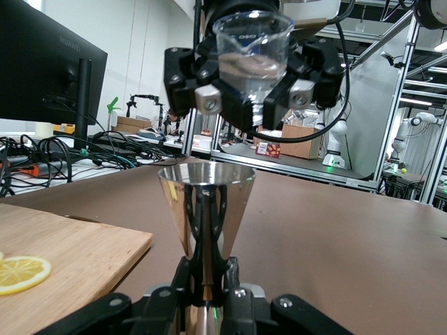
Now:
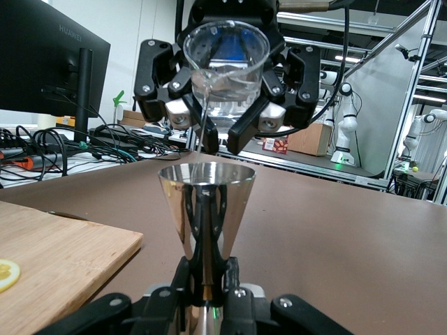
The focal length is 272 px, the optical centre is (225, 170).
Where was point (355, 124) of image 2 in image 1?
[345, 128]
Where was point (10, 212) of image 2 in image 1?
[29, 216]
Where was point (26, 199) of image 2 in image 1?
[38, 205]
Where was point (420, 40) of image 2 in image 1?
[404, 47]
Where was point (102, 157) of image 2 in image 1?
[102, 163]
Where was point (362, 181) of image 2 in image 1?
[352, 183]
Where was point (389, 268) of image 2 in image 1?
[376, 261]
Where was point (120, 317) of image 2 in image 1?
on the gripper
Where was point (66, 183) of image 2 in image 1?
[73, 189]
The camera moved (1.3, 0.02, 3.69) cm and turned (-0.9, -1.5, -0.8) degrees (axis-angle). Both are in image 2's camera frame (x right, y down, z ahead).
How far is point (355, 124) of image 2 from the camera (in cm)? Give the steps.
In image 1: (345, 128)
Lens distortion: small
With the camera's turn undone = (345, 128) rotated by (0.9, 1.5, 0.8) degrees = (355, 125)
Shift in y = 125 - 124 = 1 px, too small to triangulate
Depth by eye ≈ 244.0 cm
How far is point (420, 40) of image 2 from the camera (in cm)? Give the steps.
In image 1: (404, 47)
Lens distortion: small
With the camera's turn undone = (404, 47) rotated by (0.9, 1.5, 0.8) degrees = (418, 42)
Shift in x = 418 - 420 = -2 px, too small to triangulate
Depth by eye ≈ 173.9 cm
